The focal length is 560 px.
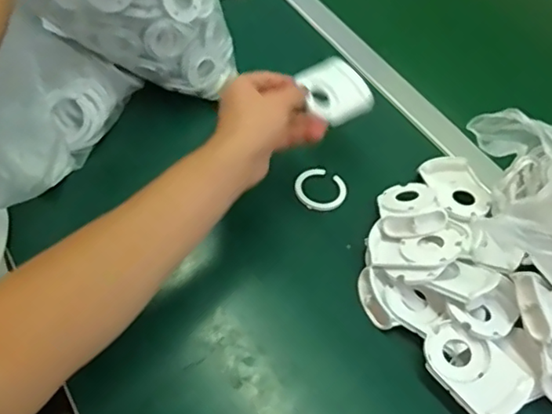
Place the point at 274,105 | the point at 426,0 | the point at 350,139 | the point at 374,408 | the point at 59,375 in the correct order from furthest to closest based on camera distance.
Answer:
the point at 426,0
the point at 350,139
the point at 274,105
the point at 374,408
the point at 59,375

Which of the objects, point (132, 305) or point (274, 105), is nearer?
point (132, 305)

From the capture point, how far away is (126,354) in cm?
46.2

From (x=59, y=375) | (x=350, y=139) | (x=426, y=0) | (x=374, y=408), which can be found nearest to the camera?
(x=59, y=375)

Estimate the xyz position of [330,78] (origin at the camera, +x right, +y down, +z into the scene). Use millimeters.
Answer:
(54, -128, 561)

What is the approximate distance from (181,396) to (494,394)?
0.242m

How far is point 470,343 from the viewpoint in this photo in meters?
0.455

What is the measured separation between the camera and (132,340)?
47.1 cm

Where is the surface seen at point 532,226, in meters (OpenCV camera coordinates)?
(0.208, 0.016, 0.451)

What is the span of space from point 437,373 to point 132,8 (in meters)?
0.425

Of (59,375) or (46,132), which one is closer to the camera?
(59,375)

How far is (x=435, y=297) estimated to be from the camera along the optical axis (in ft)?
1.617

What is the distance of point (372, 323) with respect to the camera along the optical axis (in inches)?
18.82

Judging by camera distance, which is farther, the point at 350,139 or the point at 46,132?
the point at 350,139

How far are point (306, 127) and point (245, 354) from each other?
20.9cm

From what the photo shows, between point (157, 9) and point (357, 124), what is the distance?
0.227m

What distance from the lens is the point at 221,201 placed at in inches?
17.39

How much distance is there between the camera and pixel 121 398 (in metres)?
0.428

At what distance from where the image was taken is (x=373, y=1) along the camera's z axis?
1257 mm

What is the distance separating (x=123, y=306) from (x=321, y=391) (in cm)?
16.7

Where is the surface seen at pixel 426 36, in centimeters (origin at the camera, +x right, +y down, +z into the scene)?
(34.4, -38.7, 128.2)

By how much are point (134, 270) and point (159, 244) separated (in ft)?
0.086

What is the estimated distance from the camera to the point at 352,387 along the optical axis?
0.439 metres
